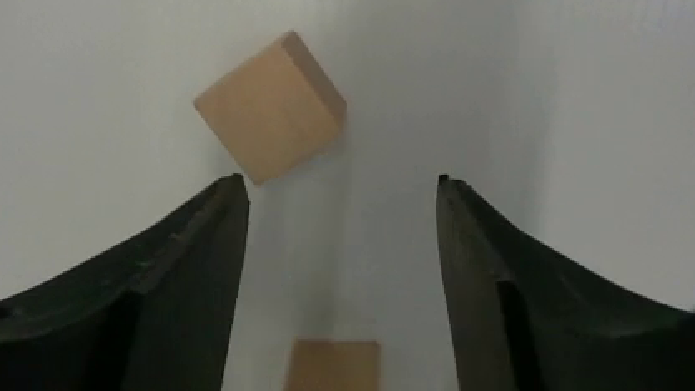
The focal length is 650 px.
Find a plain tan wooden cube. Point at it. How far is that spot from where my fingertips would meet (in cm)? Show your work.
Where the fingertips would meet: pixel (337, 193), depth ≈ 14.9 cm
Plain tan wooden cube: pixel (278, 110), depth ≈ 17.3 cm
Forward = object depth - fingertip depth = 17.3 - 14.9 = 2.4 cm
Right of the fingertips ≈ -1.7 cm
Down from the fingertips ≈ -1.9 cm
Total distance = √(forward² + right² + down²) = √(2.4² + (-1.7)² + (-1.9)²) = 3.5 cm
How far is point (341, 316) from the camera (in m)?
0.22
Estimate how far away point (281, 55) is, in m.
0.17
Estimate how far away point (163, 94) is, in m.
0.20
